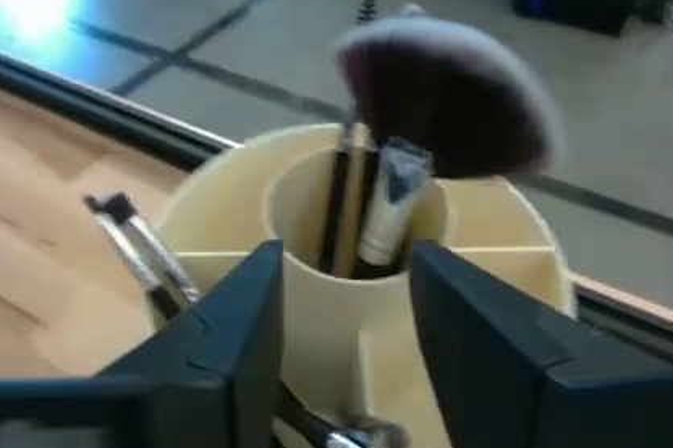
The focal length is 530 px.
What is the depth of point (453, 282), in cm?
8.4
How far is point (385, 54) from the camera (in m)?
0.159
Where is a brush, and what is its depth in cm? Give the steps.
Pixel: (447, 91)
Edge pixels: (341, 37), (554, 158)
Apparent size = √((554 − 341)² + (158 − 37)²) = 245 px
Physical size ≈ 7.4 cm
Depth = focal length × physical size ÷ apparent size = 530 × 7.4 ÷ 245 = 16.0 cm
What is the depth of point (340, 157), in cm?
19.1
